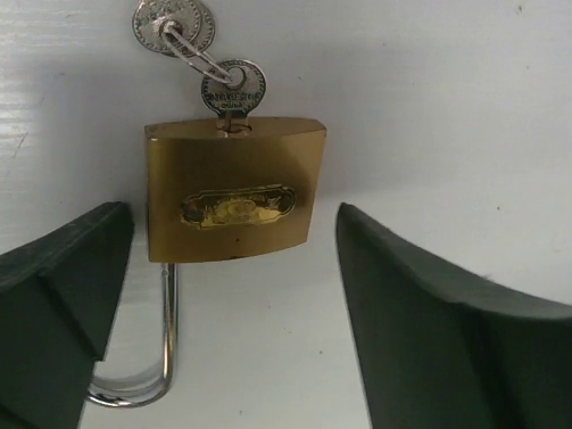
**Does a band rising from the image's bottom edge touch the brass padlock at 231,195 before it touches the key at 163,5?**
yes

**Which side of the frame should the arm head for if it wants to avoid the key at 163,5: right or left?**
right

